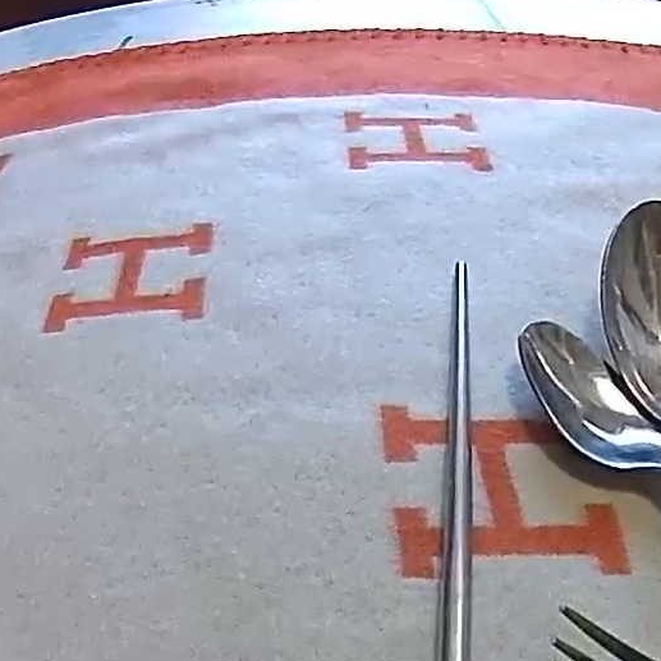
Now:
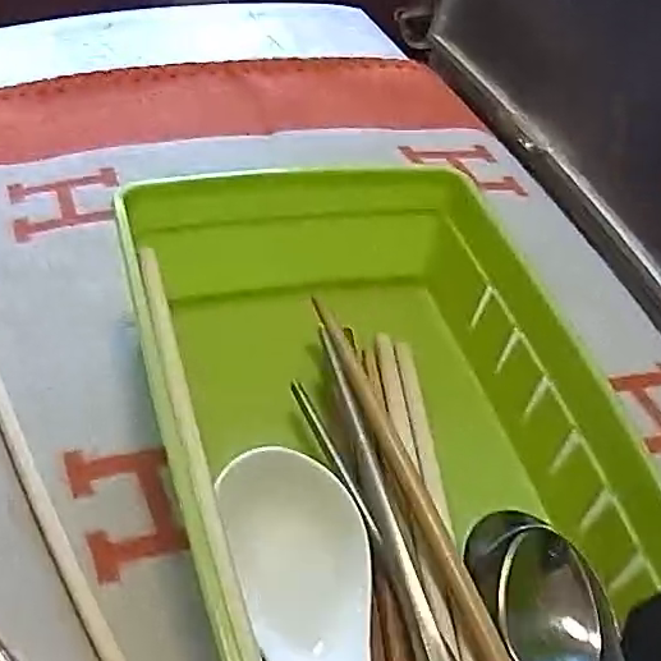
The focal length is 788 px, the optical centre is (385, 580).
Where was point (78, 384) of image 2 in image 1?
out of view
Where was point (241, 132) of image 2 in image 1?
out of view
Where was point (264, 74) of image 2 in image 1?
out of view
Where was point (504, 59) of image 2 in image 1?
out of view
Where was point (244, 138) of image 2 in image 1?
out of view
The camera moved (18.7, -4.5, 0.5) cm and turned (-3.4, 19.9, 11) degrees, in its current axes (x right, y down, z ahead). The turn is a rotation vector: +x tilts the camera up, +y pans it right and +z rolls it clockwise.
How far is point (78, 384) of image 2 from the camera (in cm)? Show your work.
Same point in image 1: out of view, so can't triangulate
Depth by eye ~ 22.5 cm
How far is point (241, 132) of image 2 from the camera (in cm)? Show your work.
Same point in image 1: out of view, so can't triangulate
Depth by eye ~ 30.8 cm
